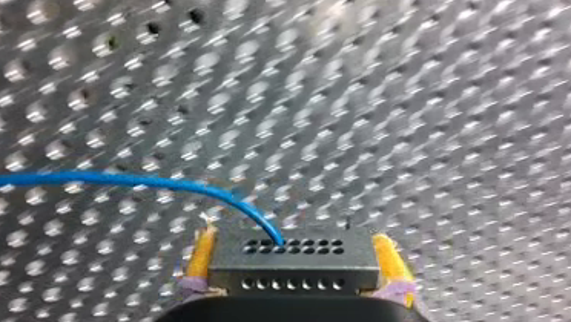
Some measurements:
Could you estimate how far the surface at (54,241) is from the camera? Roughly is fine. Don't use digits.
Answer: twenty-five centimetres
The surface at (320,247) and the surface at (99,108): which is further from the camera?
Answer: the surface at (99,108)
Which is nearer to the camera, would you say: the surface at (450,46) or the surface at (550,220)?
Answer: the surface at (450,46)
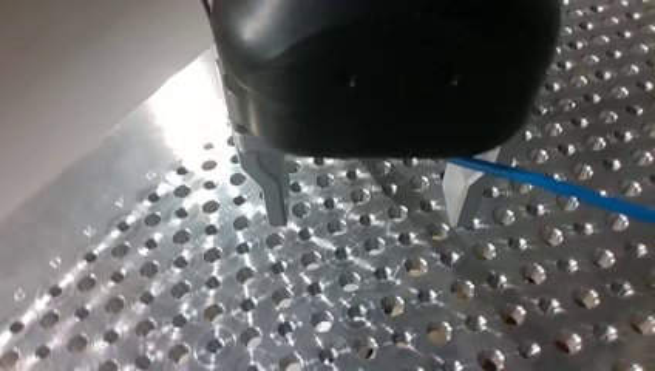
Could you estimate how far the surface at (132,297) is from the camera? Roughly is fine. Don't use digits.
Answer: twenty centimetres
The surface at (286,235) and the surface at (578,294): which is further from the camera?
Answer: the surface at (286,235)
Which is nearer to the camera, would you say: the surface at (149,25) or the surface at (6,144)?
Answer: the surface at (6,144)
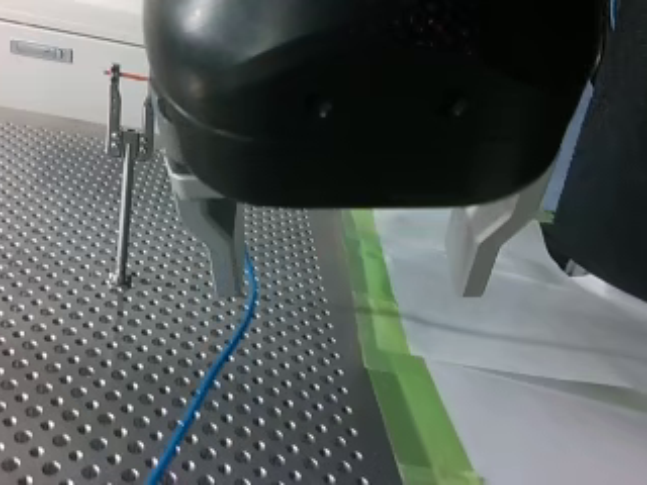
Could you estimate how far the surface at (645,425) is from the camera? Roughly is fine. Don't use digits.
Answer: forty-eight centimetres
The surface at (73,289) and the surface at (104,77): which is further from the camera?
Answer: the surface at (104,77)
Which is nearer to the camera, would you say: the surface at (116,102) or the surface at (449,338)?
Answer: the surface at (116,102)
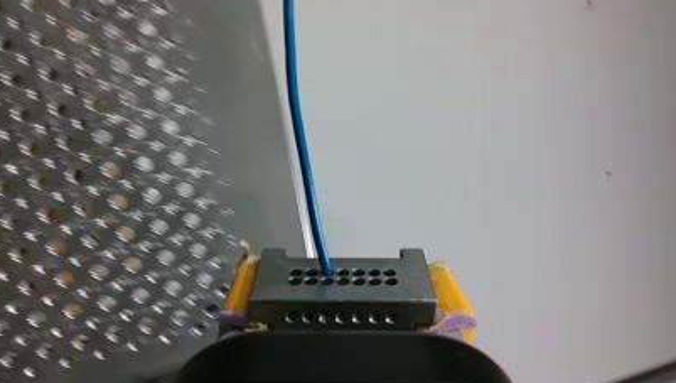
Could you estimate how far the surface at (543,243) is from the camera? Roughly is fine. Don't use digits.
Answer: forty-one centimetres
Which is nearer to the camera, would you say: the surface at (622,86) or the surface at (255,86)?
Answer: the surface at (255,86)
